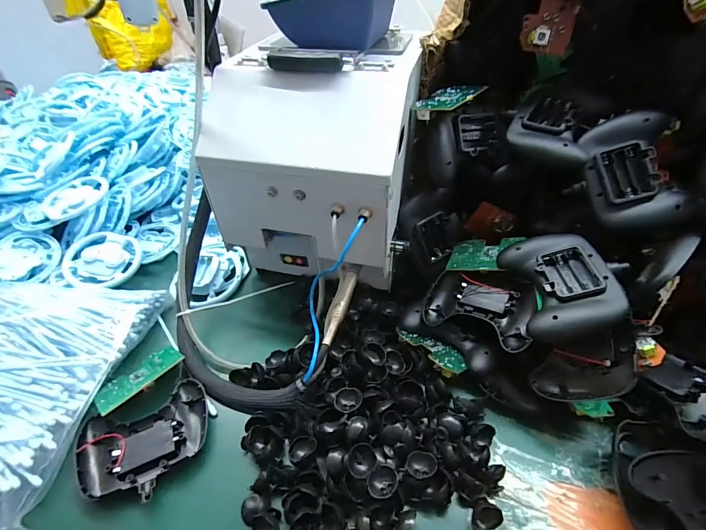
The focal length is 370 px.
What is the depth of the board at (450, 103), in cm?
41.5
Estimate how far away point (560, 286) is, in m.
0.34
